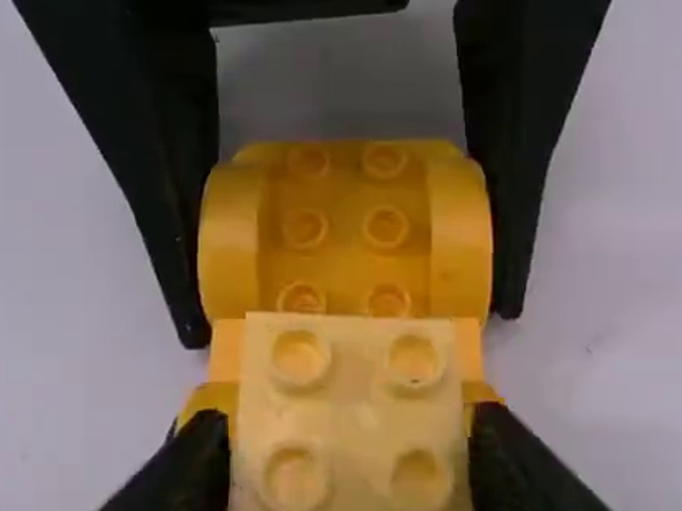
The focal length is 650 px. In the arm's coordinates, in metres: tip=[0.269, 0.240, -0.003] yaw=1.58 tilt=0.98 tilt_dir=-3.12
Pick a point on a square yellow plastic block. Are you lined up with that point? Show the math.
Square yellow plastic block: at (349, 495)
Spot straight below the gripper: (353, 444)
Error right in the picture ≈ 0.000 m
Error up in the picture ≈ -0.008 m
Picture right, in the arm's axes = (cos(yaw), sin(yaw)) = (cos(1.58), sin(1.58)) = (-0.009, 1.000)
Picture up, in the arm's axes = (-sin(yaw), cos(yaw)) = (-1.000, -0.009)
Move = error right × picture right + error up × picture up = 0.000 × (-0.009, 1.000) + (-0.008) × (-1.000, -0.009) = (0.008, 0.000) m
Goal = tip + move = (0.269, 0.240) + (0.008, 0.000) = (0.277, 0.240) m
Length of the move = √(0.008² + 0.000²) = 0.008 m
Lined up (within 0.02 m)? 0.008 < 0.02, so yes
